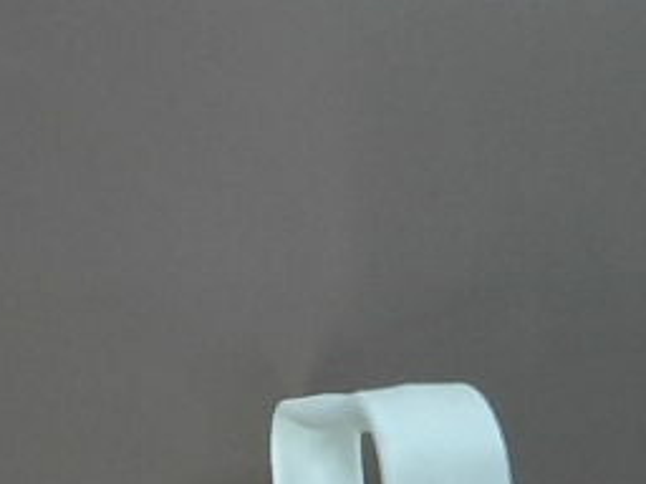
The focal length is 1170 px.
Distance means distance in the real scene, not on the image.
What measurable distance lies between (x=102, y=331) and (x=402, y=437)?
0.089 meters

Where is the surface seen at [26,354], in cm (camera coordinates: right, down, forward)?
(-6.1, 2.3, 23.7)

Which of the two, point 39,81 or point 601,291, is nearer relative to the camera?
point 39,81

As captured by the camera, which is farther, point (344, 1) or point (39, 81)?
point (344, 1)

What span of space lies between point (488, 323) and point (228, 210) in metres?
0.063

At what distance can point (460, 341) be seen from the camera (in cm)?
26.1

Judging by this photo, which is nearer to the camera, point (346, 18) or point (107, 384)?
point (107, 384)

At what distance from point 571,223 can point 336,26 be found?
0.227 feet

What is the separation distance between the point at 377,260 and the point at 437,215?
0.018 meters

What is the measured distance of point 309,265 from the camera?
0.255 m

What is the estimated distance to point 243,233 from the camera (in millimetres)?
253

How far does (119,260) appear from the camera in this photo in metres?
0.245

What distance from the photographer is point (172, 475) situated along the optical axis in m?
0.241

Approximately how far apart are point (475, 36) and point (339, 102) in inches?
1.43

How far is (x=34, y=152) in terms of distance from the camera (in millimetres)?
244

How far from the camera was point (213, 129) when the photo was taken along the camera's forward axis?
0.255 meters

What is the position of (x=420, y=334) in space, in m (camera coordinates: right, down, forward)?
(0.021, 0.020, 0.259)

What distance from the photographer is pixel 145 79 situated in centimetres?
25.3

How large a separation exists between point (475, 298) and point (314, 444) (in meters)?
0.054

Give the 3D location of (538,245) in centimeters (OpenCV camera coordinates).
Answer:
(4.8, 0.1, 26.9)

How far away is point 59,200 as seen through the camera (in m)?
0.244
